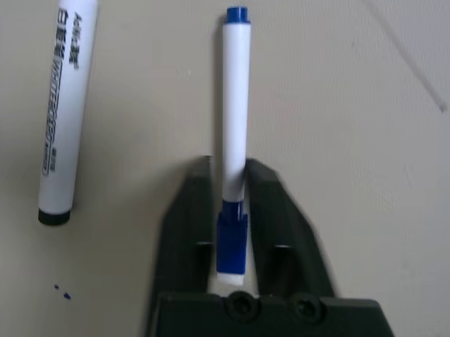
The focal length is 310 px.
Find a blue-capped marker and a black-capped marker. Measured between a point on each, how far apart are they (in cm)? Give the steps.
Blue-capped marker: pixel (234, 142), depth: about 12.7 cm
Black-capped marker: pixel (67, 89), depth: about 12.5 cm
Difference in the image plane: about 7.2 cm
Depth difference = 12.7 - 12.5 = 0.2 cm
Straight-line distance = sqrt(difference in the image plane^2 + depth difference^2) = sqrt(7.2^2 + 0.2^2) = 7.2 cm
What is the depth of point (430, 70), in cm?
11.3
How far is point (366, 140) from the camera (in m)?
0.12
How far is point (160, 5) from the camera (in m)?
0.12
